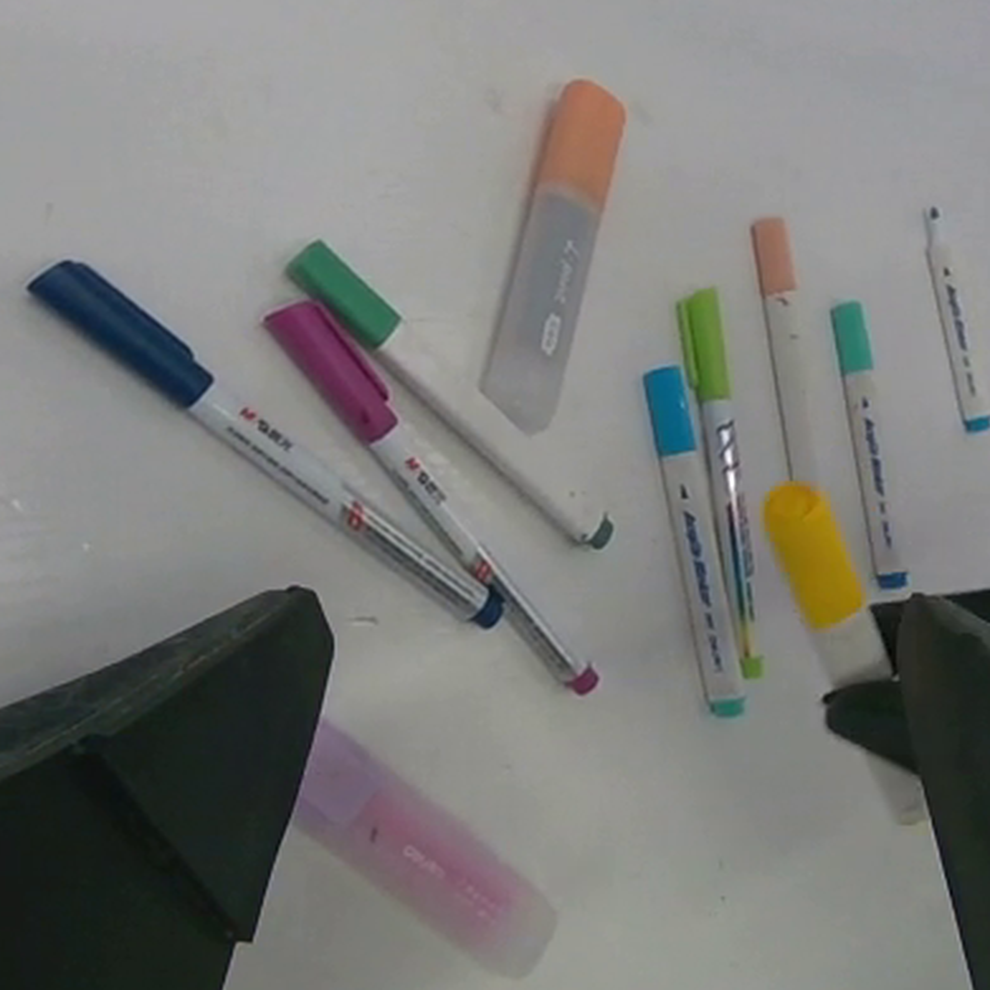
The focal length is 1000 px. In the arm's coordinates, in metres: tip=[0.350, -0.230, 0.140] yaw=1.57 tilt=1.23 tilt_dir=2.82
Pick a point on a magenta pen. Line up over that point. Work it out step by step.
Magenta pen: at (360, 808)
Going straight down, the gripper lands at: (272, 648)
Gap right in the image ≈ 0.019 m
Gap up in the image ≈ -0.038 m
Image right, in the arm's axes = (cos(yaw), sin(yaw)) = (cos(1.57), sin(1.57)) = (0.001, 1.000)
Image up, in the arm's axes = (-sin(yaw), cos(yaw)) = (-1.000, 0.001)
Move = gap right × image right + gap up × image up = 0.019 × (0.001, 1.000) + (-0.038) × (-1.000, 0.001) = (0.038, 0.019) m
Target = tip + move = (0.350, -0.230) + (0.038, 0.019) = (0.388, -0.211) m
Length of the move = √(0.038² + 0.019²) = 0.042 m
Lined up already (within 0.02 m)? 0.042 ≥ 0.02, so no
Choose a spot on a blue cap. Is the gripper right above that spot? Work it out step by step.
Blue cap: at (74, 289)
Going straight down, the gripper lands at: (272, 648)
Gap right in the image ≈ -0.057 m
Gap up in the image ≈ 0.074 m
Image right, in the arm's axes = (cos(yaw), sin(yaw)) = (cos(1.57), sin(1.57)) = (0.001, 1.000)
Image up, in the arm's axes = (-sin(yaw), cos(yaw)) = (-1.000, 0.001)
Move = gap right × image right + gap up × image up = -0.057 × (0.001, 1.000) + 0.074 × (-1.000, 0.001) = (-0.074, -0.057) m
Target = tip + move = (0.350, -0.230) + (-0.074, -0.057) = (0.276, -0.287) m
Length of the move = √((-0.074)² + (-0.057)²) = 0.093 m
Lined up (within 0.02 m)? 0.093 ≥ 0.02, so no
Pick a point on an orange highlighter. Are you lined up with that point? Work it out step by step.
Orange highlighter: at (530, 353)
Going straight down, the gripper lands at: (272, 648)
Gap right in the image ≈ 0.064 m
Gap up in the image ≈ 0.090 m
Image right, in the arm's axes = (cos(yaw), sin(yaw)) = (cos(1.57), sin(1.57)) = (0.001, 1.000)
Image up, in the arm's axes = (-sin(yaw), cos(yaw)) = (-1.000, 0.001)
Move = gap right × image right + gap up × image up = 0.064 × (0.001, 1.000) + 0.090 × (-1.000, 0.001) = (-0.090, 0.064) m
Target = tip + move = (0.350, -0.230) + (-0.090, 0.064) = (0.260, -0.166) m
Length of the move = √((-0.090)² + 0.064²) = 0.110 m
Lined up (within 0.02 m)? 0.110 ≥ 0.02, so no
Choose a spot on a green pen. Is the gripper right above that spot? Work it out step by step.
Green pen: at (697, 312)
Going straight down, the gripper lands at: (272, 648)
Gap right in the image ≈ 0.138 m
Gap up in the image ≈ 0.126 m
Image right, in the arm's axes = (cos(yaw), sin(yaw)) = (cos(1.57), sin(1.57)) = (0.001, 1.000)
Image up, in the arm's axes = (-sin(yaw), cos(yaw)) = (-1.000, 0.001)
Move = gap right × image right + gap up × image up = 0.138 × (0.001, 1.000) + 0.126 × (-1.000, 0.001) = (-0.126, 0.138) m
Target = tip + move = (0.350, -0.230) + (-0.126, 0.138) = (0.224, -0.092) m
Length of the move = √((-0.126)² + 0.138²) = 0.187 m
Lined up (within 0.02 m)? 0.187 ≥ 0.02, so no
